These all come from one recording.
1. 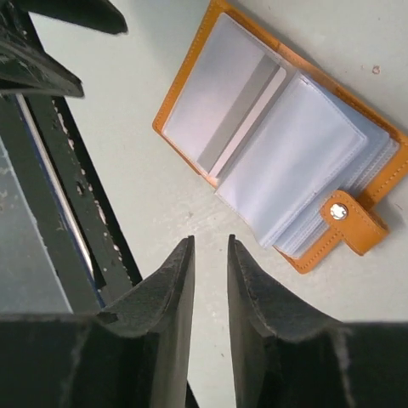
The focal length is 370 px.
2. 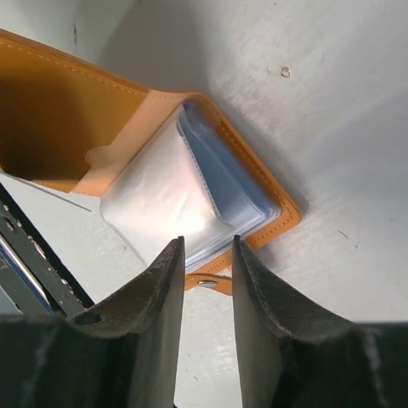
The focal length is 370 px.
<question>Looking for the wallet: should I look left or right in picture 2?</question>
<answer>left</answer>
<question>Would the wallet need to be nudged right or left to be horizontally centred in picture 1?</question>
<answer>left</answer>
